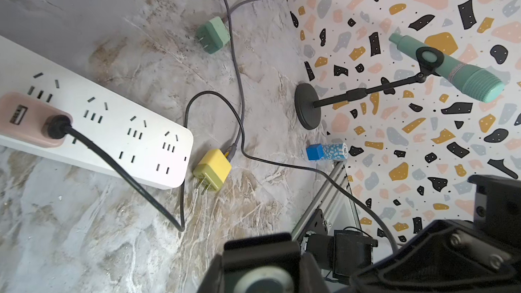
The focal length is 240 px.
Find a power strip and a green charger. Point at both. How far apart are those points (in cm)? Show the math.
Power strip: pixel (145, 141), depth ≈ 27.6 cm
Green charger: pixel (213, 35), depth ≈ 38.6 cm
Gap in the image plane ≈ 16.1 cm
Depth gap = 38.6 − 27.6 = 11.0 cm
Straight-line distance = √(gap in the image plane² + depth gap²) = √(16.1² + 11.0²) = 19.5 cm
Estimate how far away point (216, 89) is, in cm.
40.7
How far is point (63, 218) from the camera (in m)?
0.233
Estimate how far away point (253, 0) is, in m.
0.522
